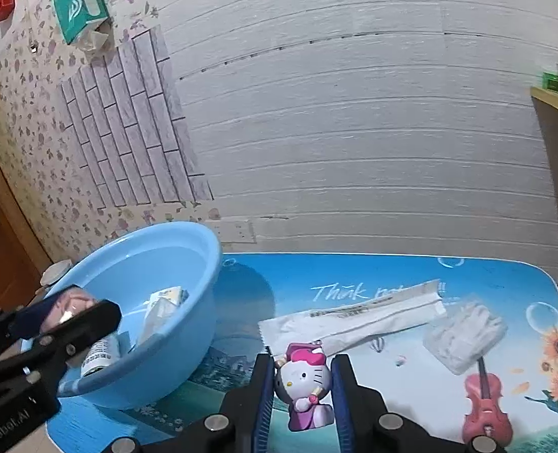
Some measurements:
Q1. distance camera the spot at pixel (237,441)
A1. About 6.7 cm.

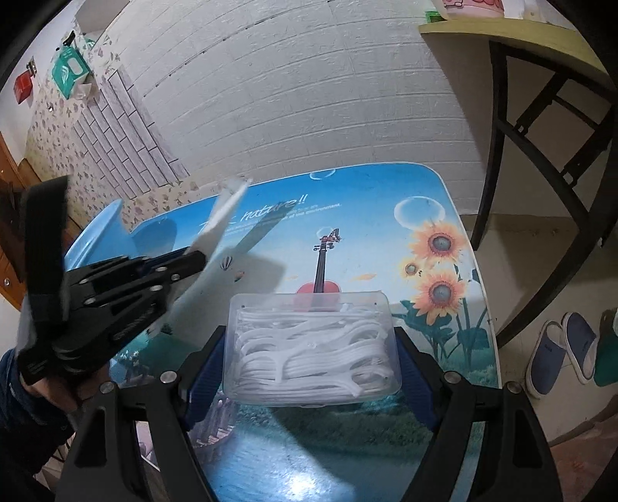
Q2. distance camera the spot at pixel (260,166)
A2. About 78.9 cm.

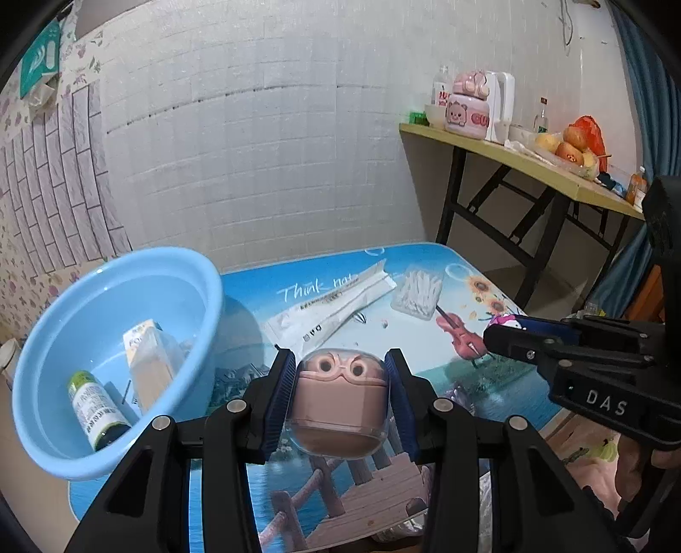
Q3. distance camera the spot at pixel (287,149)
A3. About 65.3 cm.

